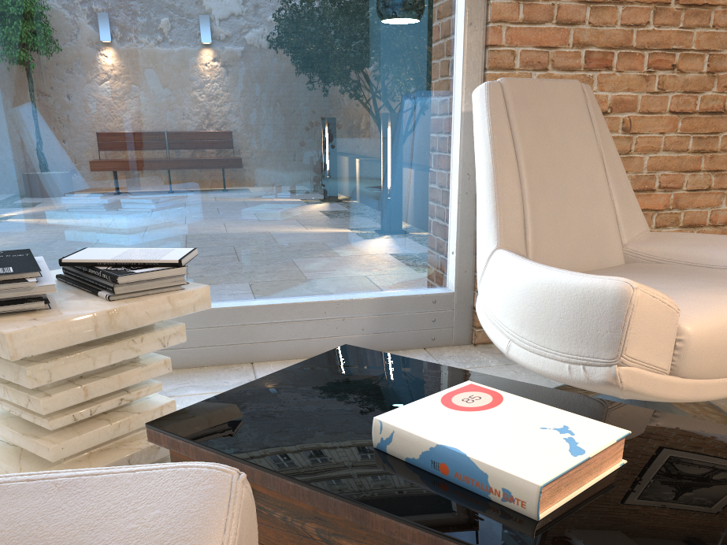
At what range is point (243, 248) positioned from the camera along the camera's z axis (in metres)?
2.62

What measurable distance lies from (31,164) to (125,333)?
43.6 inches

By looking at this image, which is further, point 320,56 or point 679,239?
point 320,56

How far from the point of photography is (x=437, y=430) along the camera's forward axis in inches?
41.8

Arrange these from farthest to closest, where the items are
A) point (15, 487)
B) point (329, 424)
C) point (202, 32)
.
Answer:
point (202, 32) → point (329, 424) → point (15, 487)

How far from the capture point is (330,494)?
98cm

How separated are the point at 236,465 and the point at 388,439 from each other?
0.26 metres

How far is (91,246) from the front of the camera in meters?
2.49

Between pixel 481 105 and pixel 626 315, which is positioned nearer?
pixel 626 315

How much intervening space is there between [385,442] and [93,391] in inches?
30.1

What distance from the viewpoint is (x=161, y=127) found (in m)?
2.48

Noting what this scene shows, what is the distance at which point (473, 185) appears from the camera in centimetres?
271

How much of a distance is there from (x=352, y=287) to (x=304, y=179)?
1.47ft

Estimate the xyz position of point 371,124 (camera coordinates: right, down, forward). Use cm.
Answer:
(3, -53, 264)

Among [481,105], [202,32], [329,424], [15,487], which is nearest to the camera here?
[15,487]

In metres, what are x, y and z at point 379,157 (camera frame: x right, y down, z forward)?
(0.06, -0.42, 2.67)

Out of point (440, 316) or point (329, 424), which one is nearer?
point (329, 424)

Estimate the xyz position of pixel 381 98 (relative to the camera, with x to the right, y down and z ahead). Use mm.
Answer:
(67, -621, 2636)

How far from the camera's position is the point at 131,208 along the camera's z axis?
2.50 metres

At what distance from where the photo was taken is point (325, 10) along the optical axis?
2538 millimetres

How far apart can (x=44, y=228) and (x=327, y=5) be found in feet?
4.06

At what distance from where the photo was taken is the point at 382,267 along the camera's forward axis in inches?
109

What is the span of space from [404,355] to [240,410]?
1.47 m
